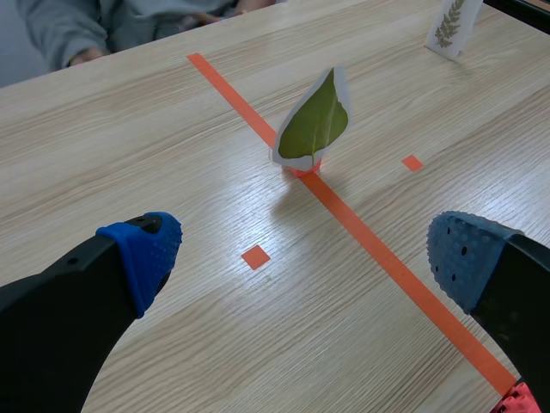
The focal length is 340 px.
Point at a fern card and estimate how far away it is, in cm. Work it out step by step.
Position in the image: (449, 26)
Opposite edges: (436, 15), (470, 32)
Span in the image = √((470 - 436)² + (32 - 15)²) = 38 px
Actual span ≈ 5.6 cm
Distance = focal length × actual span / span in the image = 340 × 5.6 / 38 = 50.1 cm
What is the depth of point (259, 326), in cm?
28.6
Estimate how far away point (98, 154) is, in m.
0.380
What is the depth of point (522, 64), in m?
0.505
